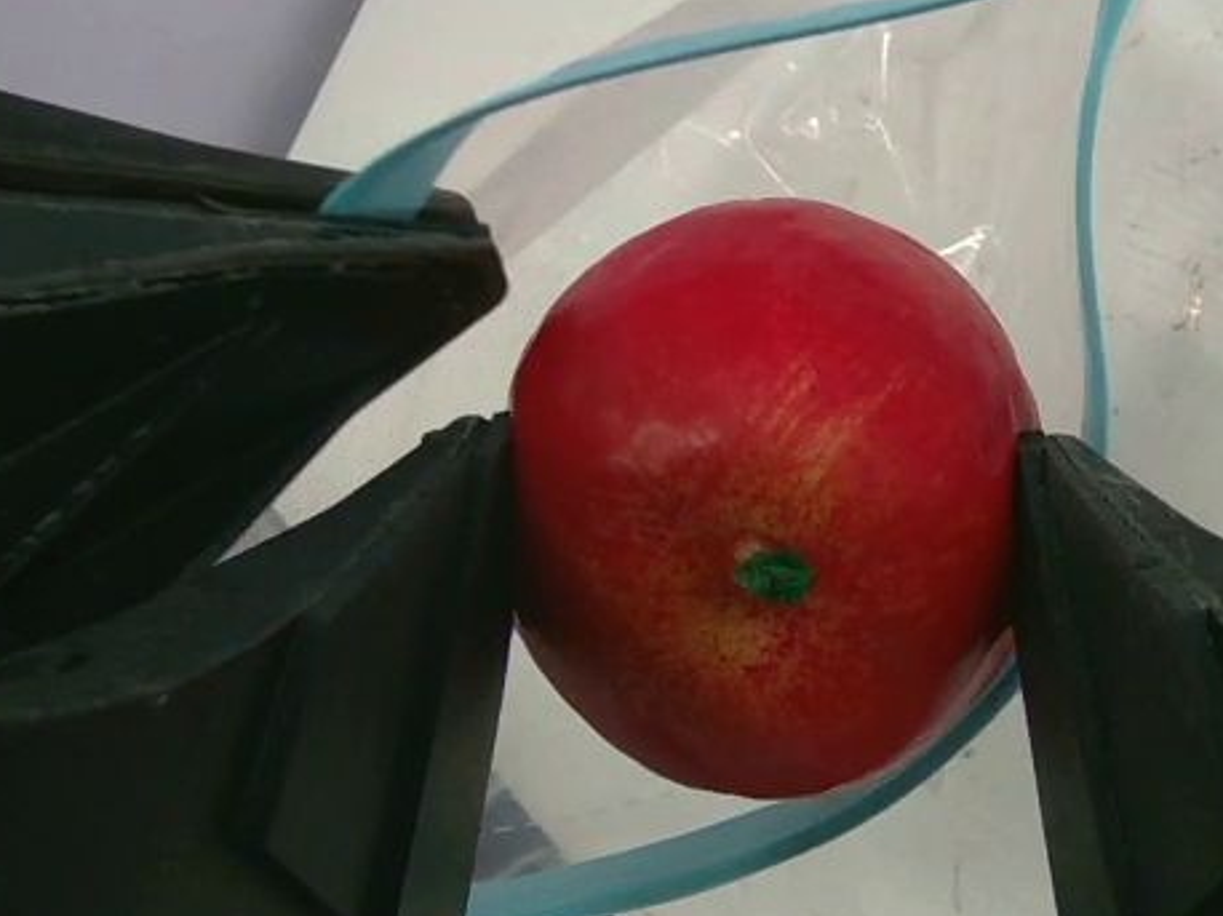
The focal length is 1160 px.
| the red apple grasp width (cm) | 5.6 |
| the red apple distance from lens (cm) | 12.5 |
